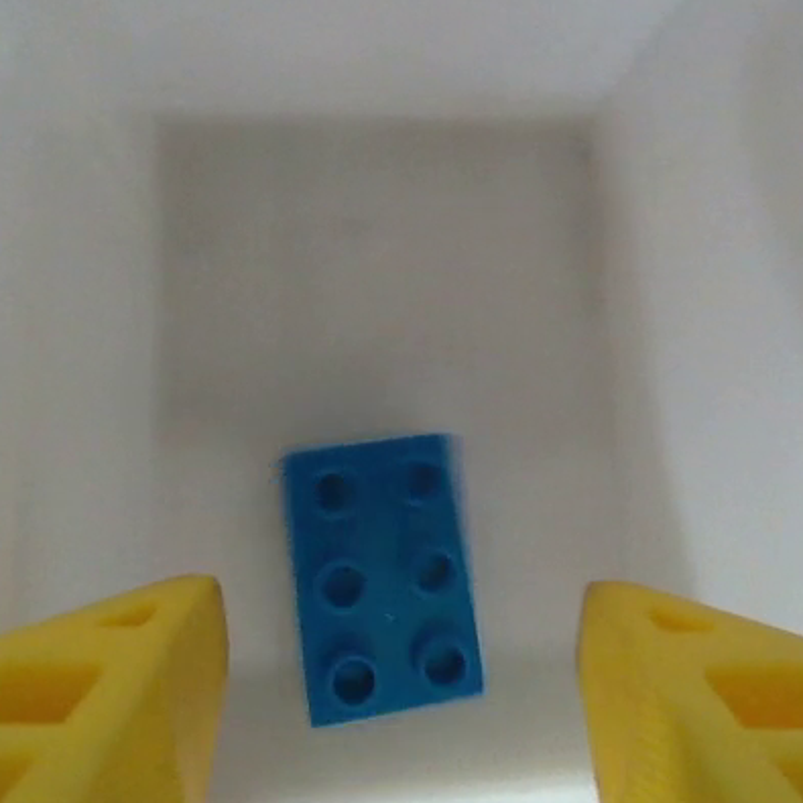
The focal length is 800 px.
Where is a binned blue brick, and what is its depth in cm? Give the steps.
Position in the image: (381, 582)
Edges: (364, 442), (398, 711)
Size in the image = √((398 - 364)² + (711 - 442)²) = 271 px
Real size ≈ 4.7 cm
Distance = focal length · real size / size in the image = 800 · 4.7 / 271 = 13.9 cm
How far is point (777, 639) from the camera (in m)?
0.075
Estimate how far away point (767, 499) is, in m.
0.115
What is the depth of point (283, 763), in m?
0.157
